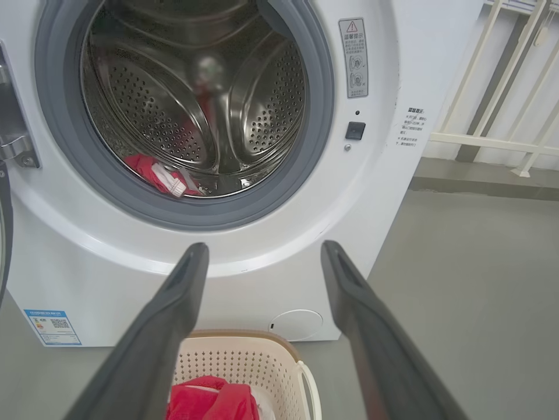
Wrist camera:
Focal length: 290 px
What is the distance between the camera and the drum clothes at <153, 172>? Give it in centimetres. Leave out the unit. 45.5
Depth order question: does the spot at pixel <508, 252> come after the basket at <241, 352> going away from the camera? yes
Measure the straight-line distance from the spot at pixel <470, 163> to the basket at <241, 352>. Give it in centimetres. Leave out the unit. 173.4
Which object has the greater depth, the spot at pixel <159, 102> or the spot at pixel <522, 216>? spot at pixel <522, 216>
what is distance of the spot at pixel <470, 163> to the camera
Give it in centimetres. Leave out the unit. 166.8
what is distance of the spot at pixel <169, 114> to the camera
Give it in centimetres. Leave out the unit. 68.0
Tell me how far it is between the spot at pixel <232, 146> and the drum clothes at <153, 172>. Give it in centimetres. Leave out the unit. 31.6
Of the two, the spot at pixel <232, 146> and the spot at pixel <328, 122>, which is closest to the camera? spot at pixel <328, 122>
